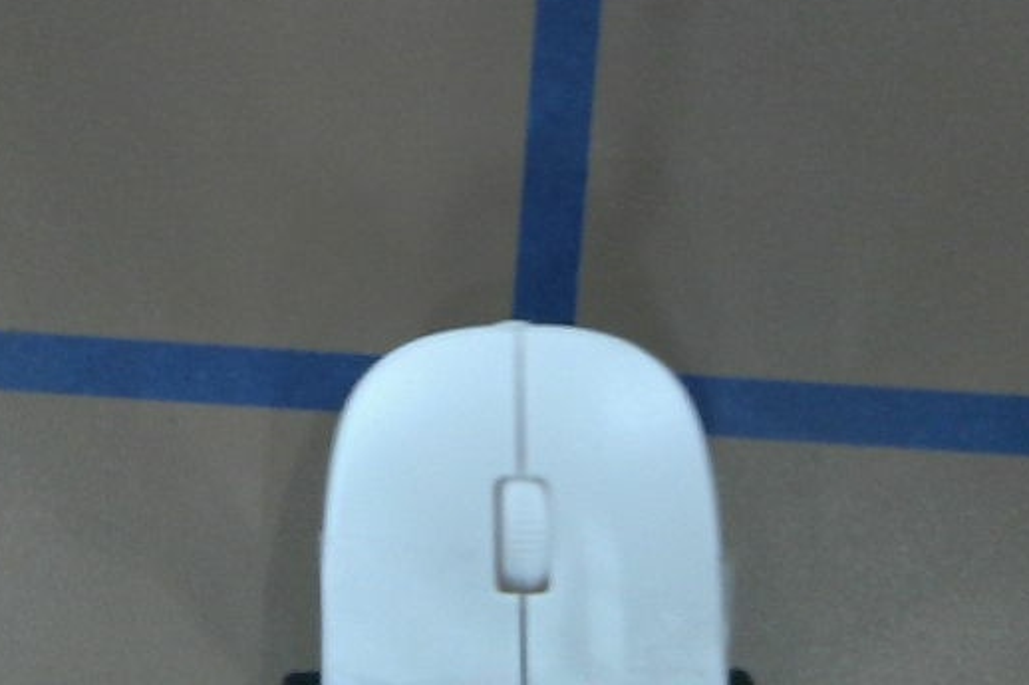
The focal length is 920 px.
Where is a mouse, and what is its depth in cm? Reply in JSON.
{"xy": [521, 525], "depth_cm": 12.9}
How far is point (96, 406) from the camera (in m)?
0.15
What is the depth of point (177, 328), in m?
0.15
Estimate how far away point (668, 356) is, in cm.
15.1
